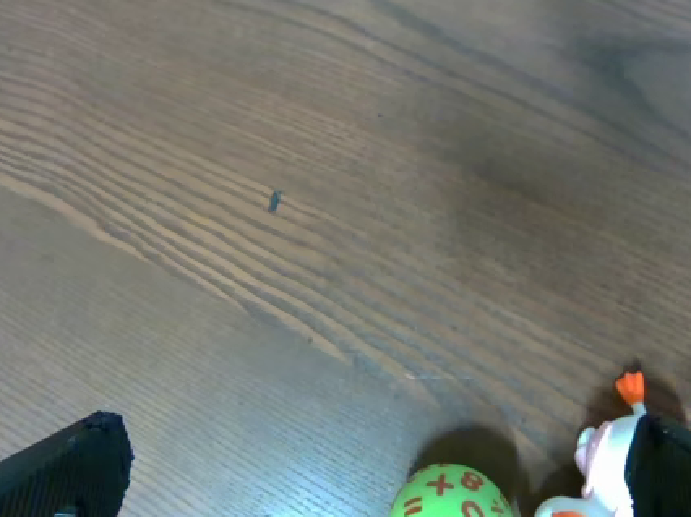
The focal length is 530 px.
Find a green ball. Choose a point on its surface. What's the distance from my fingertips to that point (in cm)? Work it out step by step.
Where the fingertips would meet: pixel (363, 443), depth ≈ 9.5 cm
Green ball: pixel (450, 509), depth ≈ 25.2 cm
Forward = object depth − fingertip depth = 25.2 − 9.5 = 15.7 cm
Right of the fingertips ≈ 4.0 cm
Down from the fingertips ≈ 8.8 cm
Total distance = √(forward² + right² + down²) = √(15.7² + 4.0² + 8.8²) = 18.4 cm
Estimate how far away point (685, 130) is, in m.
0.33
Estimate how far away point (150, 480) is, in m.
0.33
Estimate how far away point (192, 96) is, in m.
0.38
